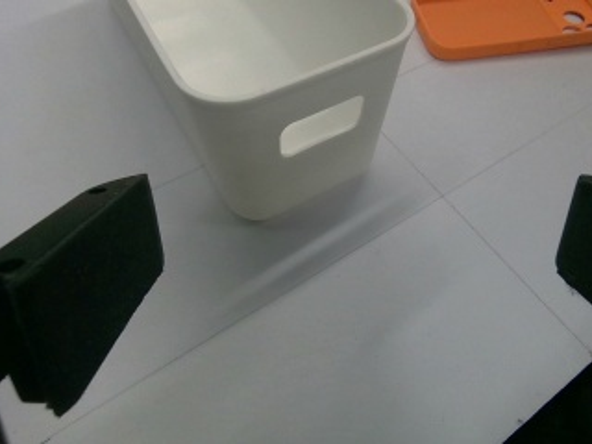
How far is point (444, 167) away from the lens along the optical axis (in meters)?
0.233

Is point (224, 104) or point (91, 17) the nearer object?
point (224, 104)

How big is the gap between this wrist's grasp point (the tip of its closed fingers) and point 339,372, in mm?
102

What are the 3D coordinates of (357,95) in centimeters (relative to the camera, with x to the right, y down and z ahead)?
(2.6, -5.2, 16.2)

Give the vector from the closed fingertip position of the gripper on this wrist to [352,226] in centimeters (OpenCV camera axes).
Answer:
(1.6, 0.7, 10.9)

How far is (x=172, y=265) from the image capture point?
20.9 cm

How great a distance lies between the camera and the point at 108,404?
0.178 m

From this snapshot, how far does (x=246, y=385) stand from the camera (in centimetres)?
17.8

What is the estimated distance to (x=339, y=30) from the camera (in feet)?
0.696

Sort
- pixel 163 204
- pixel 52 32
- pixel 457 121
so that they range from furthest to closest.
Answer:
pixel 52 32, pixel 457 121, pixel 163 204

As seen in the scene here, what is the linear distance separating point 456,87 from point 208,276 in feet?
0.665

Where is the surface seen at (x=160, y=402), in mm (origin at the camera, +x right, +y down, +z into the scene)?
(-58, 77, 177)

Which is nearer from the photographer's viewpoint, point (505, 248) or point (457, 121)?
point (505, 248)

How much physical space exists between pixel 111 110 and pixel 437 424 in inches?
10.12

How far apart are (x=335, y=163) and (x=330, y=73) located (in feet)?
0.209

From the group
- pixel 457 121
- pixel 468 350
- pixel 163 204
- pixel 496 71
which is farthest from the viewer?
pixel 496 71

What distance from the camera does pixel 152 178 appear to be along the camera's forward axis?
0.780 feet

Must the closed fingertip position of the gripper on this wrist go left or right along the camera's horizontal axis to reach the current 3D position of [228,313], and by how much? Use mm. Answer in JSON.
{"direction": "left", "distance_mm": 47}

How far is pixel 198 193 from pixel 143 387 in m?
0.102

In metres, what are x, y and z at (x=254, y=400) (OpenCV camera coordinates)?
(-0.018, 0.077, 0.175)

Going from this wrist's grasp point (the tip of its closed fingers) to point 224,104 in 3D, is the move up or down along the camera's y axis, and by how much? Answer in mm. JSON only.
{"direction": "up", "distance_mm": 35}

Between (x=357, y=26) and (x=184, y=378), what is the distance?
0.183m

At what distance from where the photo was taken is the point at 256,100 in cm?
13.8

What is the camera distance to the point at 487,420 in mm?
165

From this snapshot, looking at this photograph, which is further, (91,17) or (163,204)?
(91,17)

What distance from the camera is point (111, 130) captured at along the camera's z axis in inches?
10.12
